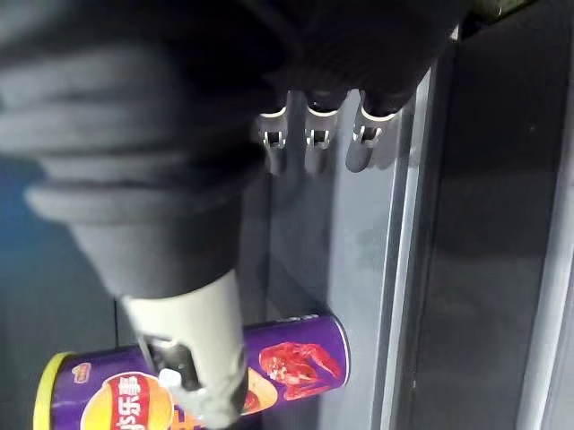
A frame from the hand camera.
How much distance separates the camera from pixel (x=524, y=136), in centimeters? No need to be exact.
12

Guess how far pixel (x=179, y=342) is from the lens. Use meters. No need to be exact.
0.07

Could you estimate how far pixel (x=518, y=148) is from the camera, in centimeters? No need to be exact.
12

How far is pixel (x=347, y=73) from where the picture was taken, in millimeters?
71

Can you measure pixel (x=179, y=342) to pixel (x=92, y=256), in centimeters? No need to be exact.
3

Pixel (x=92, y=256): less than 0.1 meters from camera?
Yes

